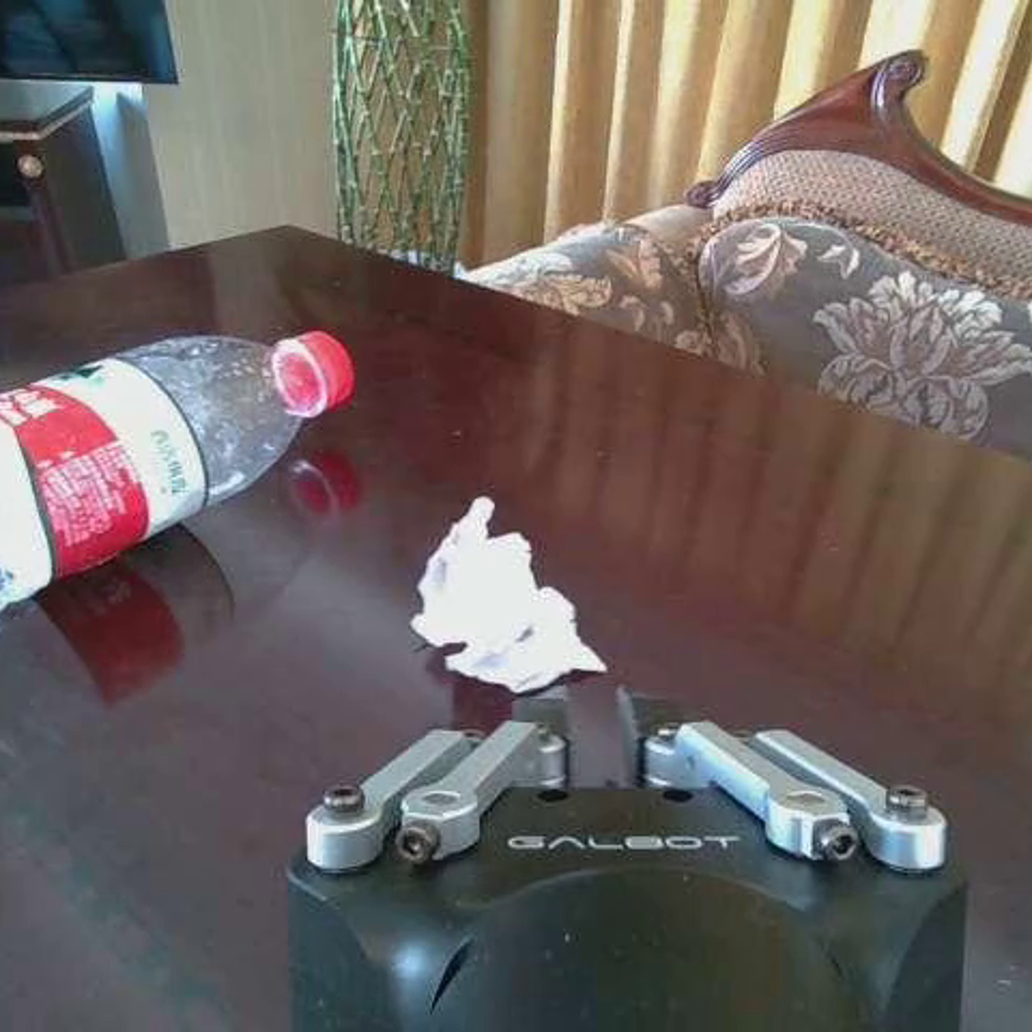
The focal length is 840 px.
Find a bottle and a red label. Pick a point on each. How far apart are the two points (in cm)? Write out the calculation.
Bottle: pixel (11, 493), depth ≈ 24.3 cm
Red label: pixel (87, 482), depth ≈ 25.7 cm
Offset in the image plane ≈ 1.5 cm
Depth offset = 25.7 - 24.3 = 1.4 cm
Distance = √(offset in the image plane² + depth offset²) = √(1.5² + 1.4²) = 2.1 cm
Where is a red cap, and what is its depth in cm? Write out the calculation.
Pixel: (312, 366)
Edge pixels: (301, 336), (325, 409)
Size in pixels = √((325 - 301)² + (409 - 336)²) = 77 px
Physical size ≈ 3.2 cm
Distance = focal length × physical size / size in pixels = 840 × 3.2 / 77 = 34.9 cm
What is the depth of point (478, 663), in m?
0.264
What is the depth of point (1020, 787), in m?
0.234
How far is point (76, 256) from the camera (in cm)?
201.8
